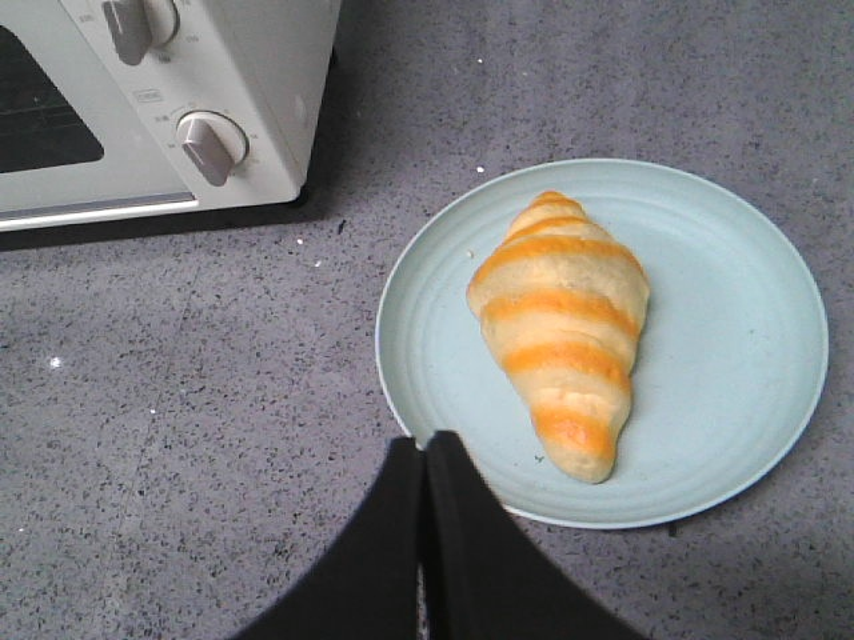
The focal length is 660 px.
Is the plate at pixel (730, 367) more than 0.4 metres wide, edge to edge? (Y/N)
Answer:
N
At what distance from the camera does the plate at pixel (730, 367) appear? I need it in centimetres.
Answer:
29.7 centimetres
